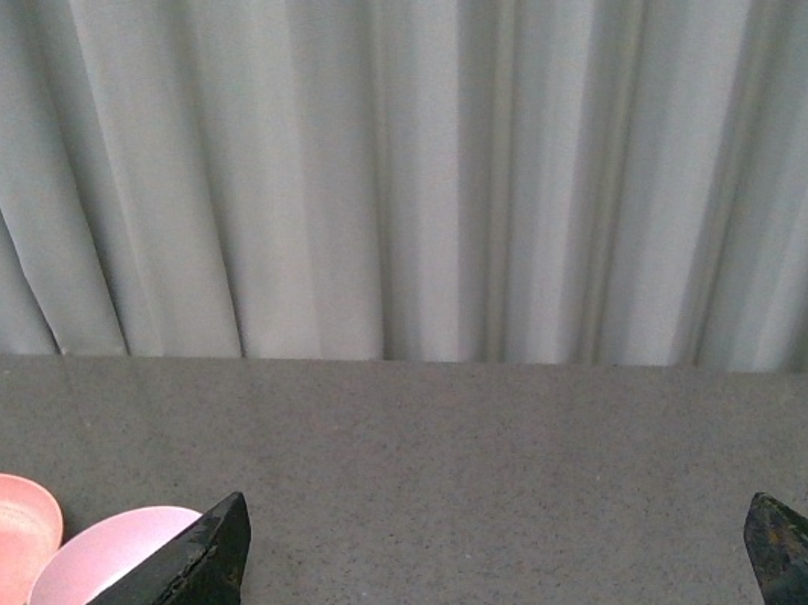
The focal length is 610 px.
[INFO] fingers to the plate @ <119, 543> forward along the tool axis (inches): 10
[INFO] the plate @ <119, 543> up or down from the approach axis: down
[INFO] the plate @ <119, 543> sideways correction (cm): 24 left
